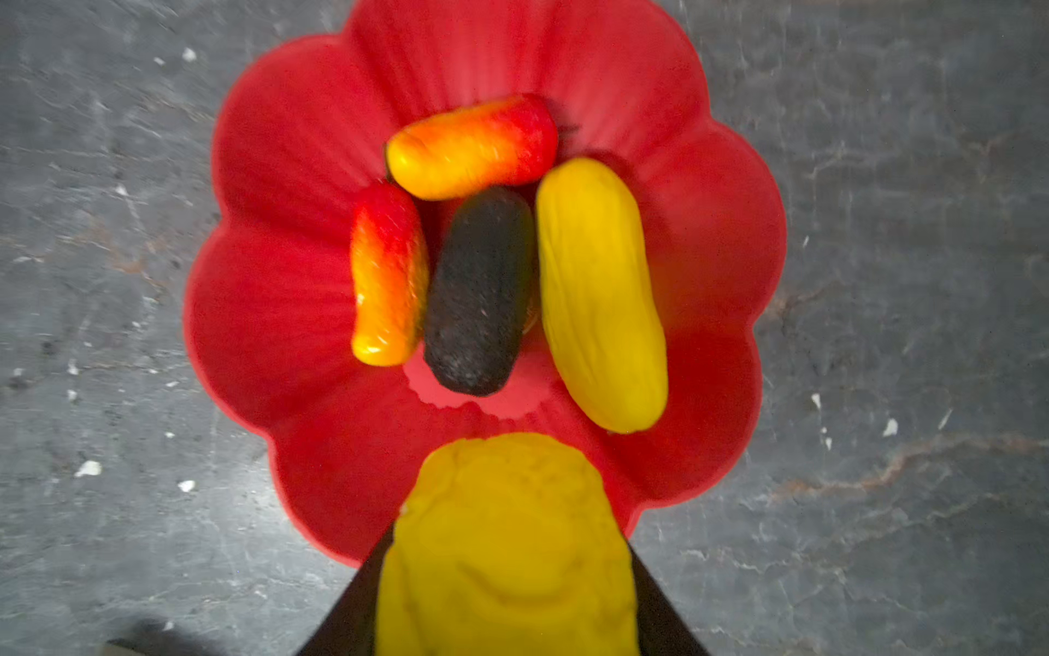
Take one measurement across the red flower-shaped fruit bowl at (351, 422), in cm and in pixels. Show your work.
Physical size ≈ 25.1 cm
Edges: (189, 282), (776, 282)
Size in the image = 776 - 189 = 587 px
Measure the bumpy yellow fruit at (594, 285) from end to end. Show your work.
Physical size ≈ 12.0 cm
Edges: (569, 160), (625, 433)
Size in the image = sqrt((625 - 569)^2 + (433 - 160)^2) = 279 px
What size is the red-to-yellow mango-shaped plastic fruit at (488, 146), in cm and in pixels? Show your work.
Physical size ≈ 8.4 cm
Edges: (388, 171), (556, 131)
Size in the image = sqrt((556 - 388)^2 + (171 - 131)^2) = 173 px
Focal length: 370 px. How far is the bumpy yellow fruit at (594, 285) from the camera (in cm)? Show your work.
Depth = focal length * physical size / size in the image = 370 * 12.0 / 279 = 15.9 cm
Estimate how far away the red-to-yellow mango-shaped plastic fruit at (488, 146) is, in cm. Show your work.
Depth = focal length * physical size / size in the image = 370 * 8.4 / 173 = 18.0 cm
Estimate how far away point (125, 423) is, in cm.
20.2
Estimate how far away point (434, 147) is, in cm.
17.1
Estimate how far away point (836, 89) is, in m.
0.216
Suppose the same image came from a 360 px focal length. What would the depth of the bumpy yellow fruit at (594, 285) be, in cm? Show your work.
Depth = focal length * physical size / size in the image = 360 * 12.0 / 279 = 15.5 cm
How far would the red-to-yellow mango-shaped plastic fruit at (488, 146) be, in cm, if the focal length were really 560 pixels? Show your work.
Depth = focal length * physical size / size in the image = 560 * 8.4 / 173 = 27.2 cm
